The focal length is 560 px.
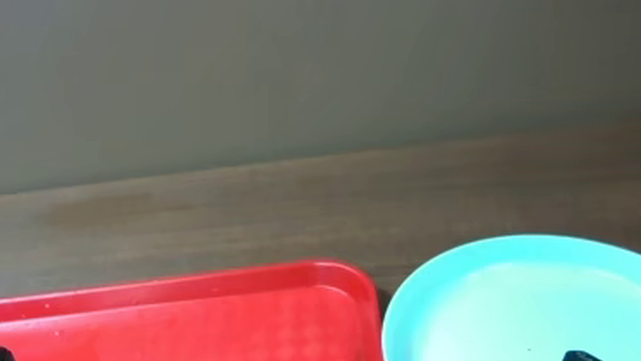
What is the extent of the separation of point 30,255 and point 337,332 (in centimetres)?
34.3

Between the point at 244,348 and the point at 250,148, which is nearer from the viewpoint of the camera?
the point at 244,348

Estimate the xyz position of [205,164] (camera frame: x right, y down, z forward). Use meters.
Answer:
(-0.137, -0.020, 0.657)

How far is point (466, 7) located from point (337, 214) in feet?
0.804

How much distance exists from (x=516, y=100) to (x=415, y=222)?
0.213 m

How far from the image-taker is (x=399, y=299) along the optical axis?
346mm

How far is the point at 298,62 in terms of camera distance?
59.5 centimetres

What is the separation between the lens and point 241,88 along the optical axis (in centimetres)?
61.1

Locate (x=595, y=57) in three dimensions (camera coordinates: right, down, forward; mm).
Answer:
(278, -125, 578)

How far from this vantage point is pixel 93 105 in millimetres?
629

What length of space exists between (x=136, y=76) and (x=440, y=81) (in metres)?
0.333

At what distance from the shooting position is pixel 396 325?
33.7cm

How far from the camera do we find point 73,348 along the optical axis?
0.396 m

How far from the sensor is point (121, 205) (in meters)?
0.604

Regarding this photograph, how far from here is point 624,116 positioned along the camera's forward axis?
0.603 m

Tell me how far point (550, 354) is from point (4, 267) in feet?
1.578

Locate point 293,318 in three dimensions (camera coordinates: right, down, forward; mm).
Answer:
(-20, 96, 391)

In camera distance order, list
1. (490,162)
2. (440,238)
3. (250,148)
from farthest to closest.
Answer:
(250,148) → (490,162) → (440,238)

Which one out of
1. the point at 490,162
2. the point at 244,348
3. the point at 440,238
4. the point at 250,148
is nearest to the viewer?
the point at 244,348

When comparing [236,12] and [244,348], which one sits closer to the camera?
[244,348]

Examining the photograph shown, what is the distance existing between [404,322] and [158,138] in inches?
16.10

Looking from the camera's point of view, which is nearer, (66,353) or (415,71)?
(66,353)

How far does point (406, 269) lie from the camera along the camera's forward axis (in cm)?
42.7
